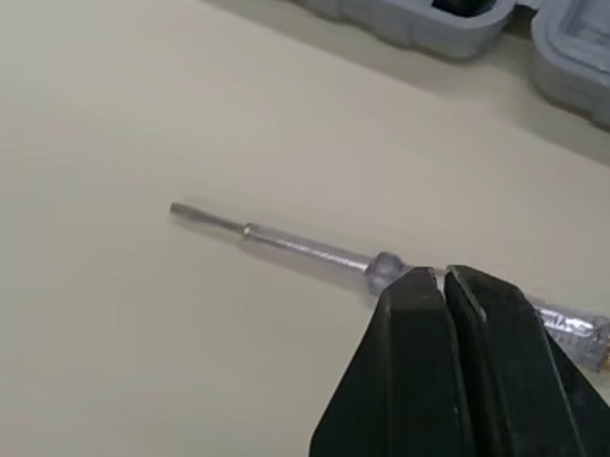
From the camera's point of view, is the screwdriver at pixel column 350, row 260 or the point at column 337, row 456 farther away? The screwdriver at pixel column 350, row 260.
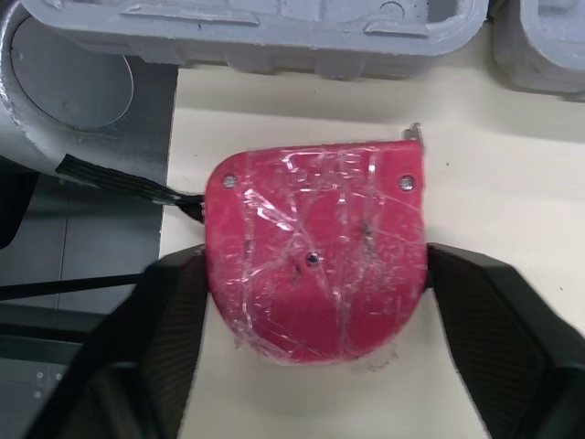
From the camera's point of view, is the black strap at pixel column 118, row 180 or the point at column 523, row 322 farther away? The black strap at pixel column 118, row 180.
